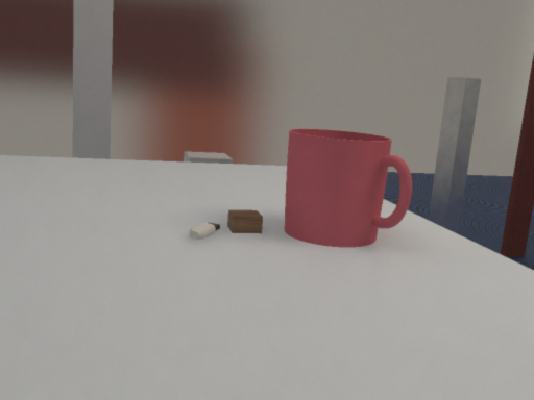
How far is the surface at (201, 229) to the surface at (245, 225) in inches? 1.9 inches
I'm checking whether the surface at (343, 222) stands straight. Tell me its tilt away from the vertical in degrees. 3°
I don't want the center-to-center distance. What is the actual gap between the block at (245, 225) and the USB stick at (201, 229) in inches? 0.4 inches
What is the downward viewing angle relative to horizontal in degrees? 12°
